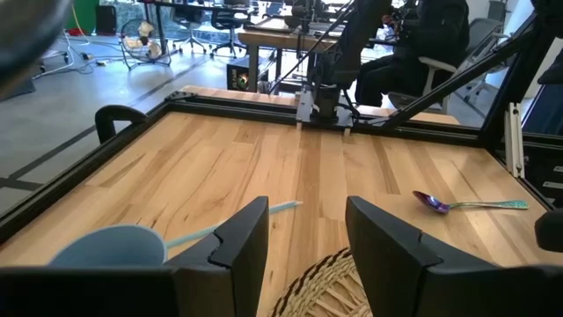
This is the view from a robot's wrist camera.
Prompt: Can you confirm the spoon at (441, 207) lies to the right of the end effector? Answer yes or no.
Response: Yes

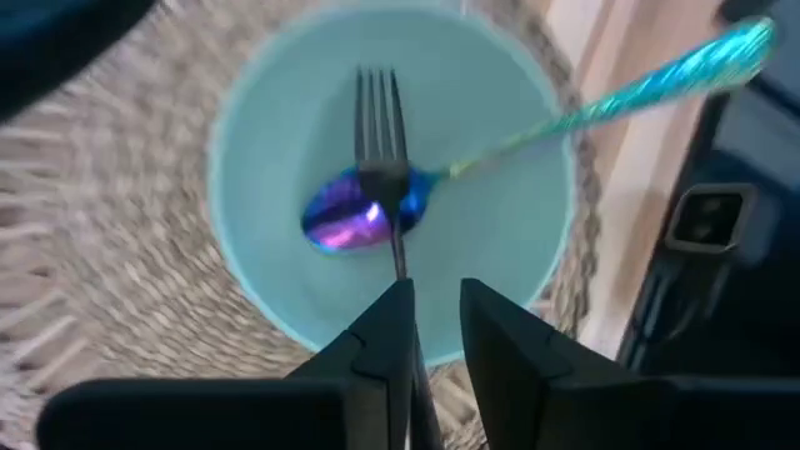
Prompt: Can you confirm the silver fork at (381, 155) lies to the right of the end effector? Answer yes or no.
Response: No

